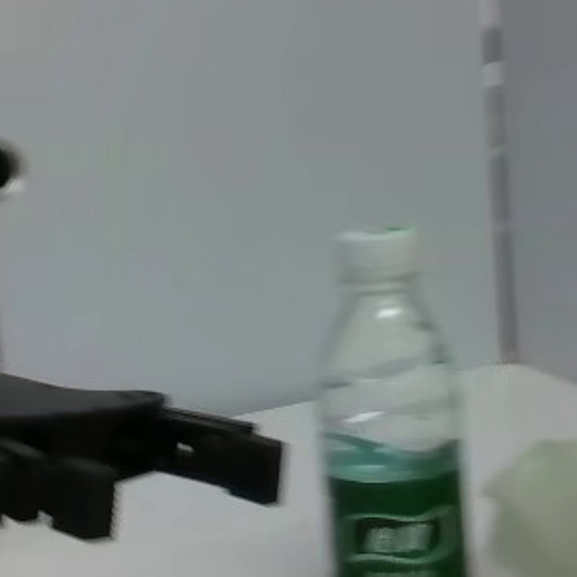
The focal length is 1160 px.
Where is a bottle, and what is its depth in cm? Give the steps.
Pixel: (391, 399)
Endpoints: (326, 455), (460, 448)
Size in pixels = sqrt((460 - 326)^2 + (455 - 448)^2) = 134 px
Physical size: about 5.5 cm
Distance = focal length * physical size / size in pixels = 1160 * 5.5 / 134 = 47.6 cm
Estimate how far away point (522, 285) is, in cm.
95.1
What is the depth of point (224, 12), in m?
0.874
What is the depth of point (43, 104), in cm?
84.0
